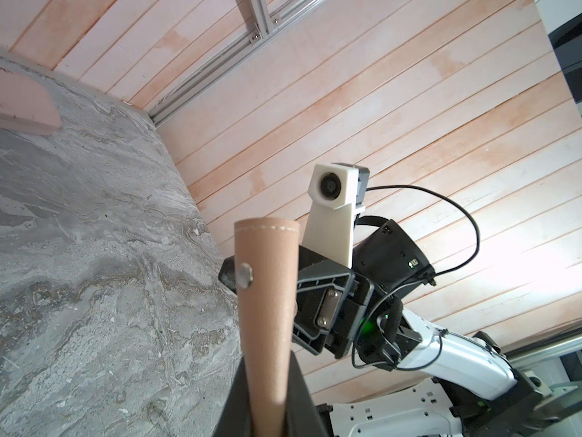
Which one's nearer, the metal snap stud at pixel (x=245, y=275) or the point at (x=338, y=24)? -> The metal snap stud at pixel (x=245, y=275).
Which one's further back, the point at (x=442, y=39) or the point at (x=32, y=17)? -> The point at (x=442, y=39) is further away.
Which is at less depth: the point at (x=389, y=297) or the point at (x=85, y=223)? -> It looks like the point at (x=389, y=297) is nearer.
If I drew a straight line from the metal snap stud at pixel (x=245, y=275) to the point at (x=93, y=268), how long would it be? -> Estimated: 34.4 cm.
Find the depth of the point at (x=93, y=268). -> Maybe 29.6 cm.
